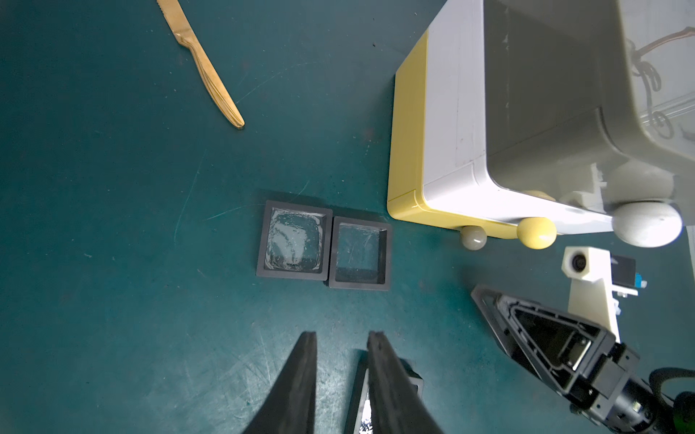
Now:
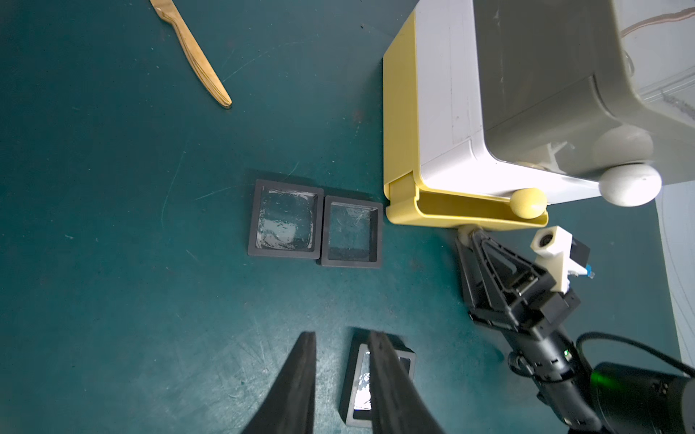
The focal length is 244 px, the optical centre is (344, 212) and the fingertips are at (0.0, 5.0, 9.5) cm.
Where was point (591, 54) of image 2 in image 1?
[598, 85]
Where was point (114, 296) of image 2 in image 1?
[128, 314]
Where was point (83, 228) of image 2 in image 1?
[101, 247]
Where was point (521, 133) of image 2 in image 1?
[524, 162]
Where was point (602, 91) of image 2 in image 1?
[609, 125]
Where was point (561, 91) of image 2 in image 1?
[567, 122]
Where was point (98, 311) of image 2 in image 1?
[112, 328]
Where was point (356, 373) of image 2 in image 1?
[362, 398]
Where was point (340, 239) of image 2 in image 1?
[348, 260]
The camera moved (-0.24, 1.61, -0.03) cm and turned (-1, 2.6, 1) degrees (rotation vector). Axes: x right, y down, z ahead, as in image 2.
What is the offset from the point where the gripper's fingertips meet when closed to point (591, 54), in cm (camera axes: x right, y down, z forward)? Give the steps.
Match in image 1: (598, 85)
Lens distortion: small, but non-square pixels can throw off triangulation
Depth by eye ≈ 11.2 cm
Right of the camera ≈ 11.5 cm
Down from the camera ≈ -6.8 cm
Offset = (right, down, depth) - fingertips = (11.5, -6.8, 11.2) - (0.0, 5.0, 9.5) = (11.5, -11.8, 1.7) cm
Between the fingers? no
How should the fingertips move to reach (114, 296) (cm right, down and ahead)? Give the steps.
Match in image 1: (128, 314)
Lens distortion: small
Corrected for the turn = (128, 314) rotated by (1, -2.6, -1) degrees = (111, 317)
Disparity in y = 317 - 296 = 21 px
Pixels from centre = 317 - 212 = 105 px
Depth = (focal length × move down - pixels from centre × move ahead) / disparity = (244 × 1.61 - 105 × (-0.03)) / 21 = (392.84 - (-3.15)) / 21 = 395.99 / 21 = 18.9 cm
Right of the camera ≈ -18.0 cm
Down from the camera ≈ 6.2 cm
Offset = (right, down, depth) - fingertips = (-18.0, 6.2, 18.9) - (0.0, 5.0, 9.5) = (-18.0, 1.2, 9.4) cm
Between the fingers? no
